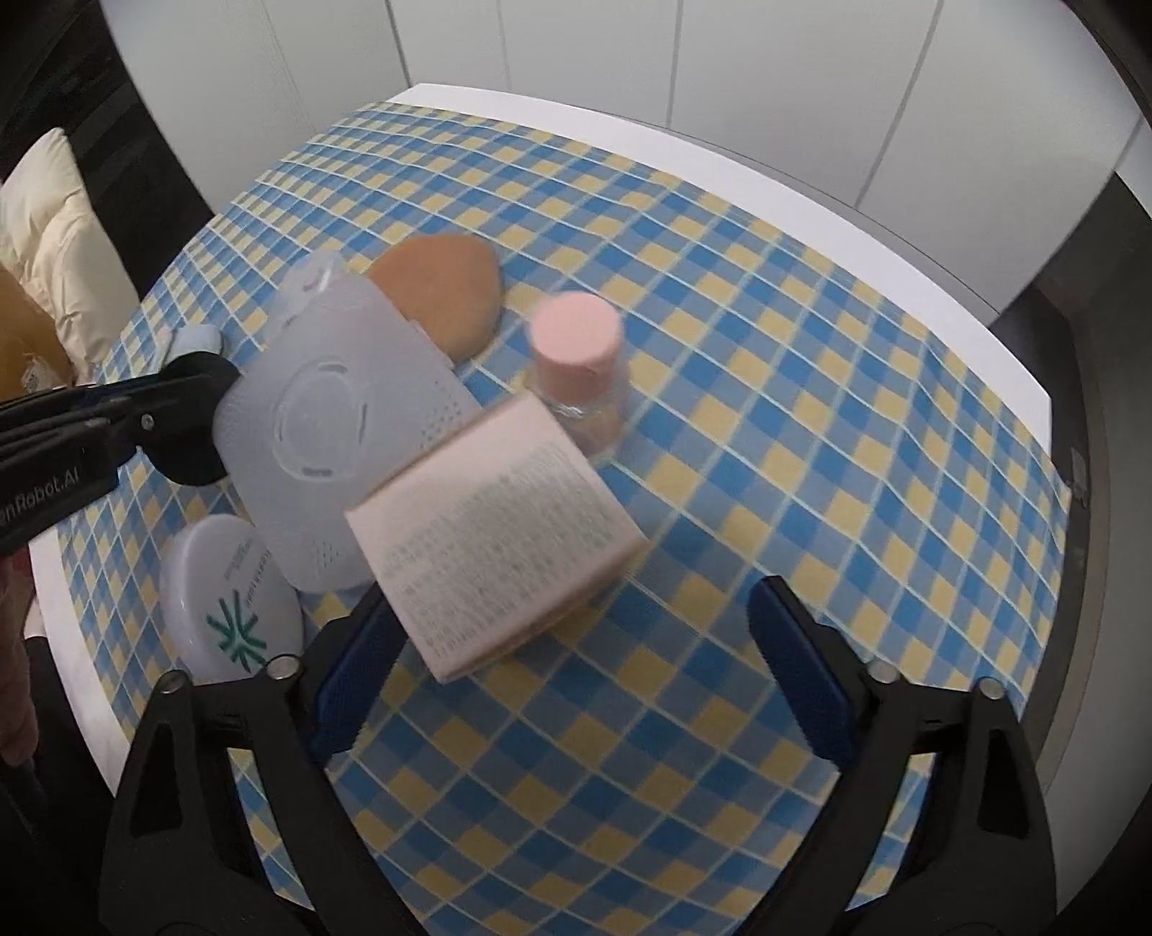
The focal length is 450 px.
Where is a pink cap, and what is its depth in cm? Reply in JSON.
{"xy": [574, 333], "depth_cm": 9.2}
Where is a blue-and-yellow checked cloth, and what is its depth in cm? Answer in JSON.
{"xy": [626, 778], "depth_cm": 10.8}
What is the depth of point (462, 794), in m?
0.11
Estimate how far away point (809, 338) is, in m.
0.16
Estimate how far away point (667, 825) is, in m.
0.10
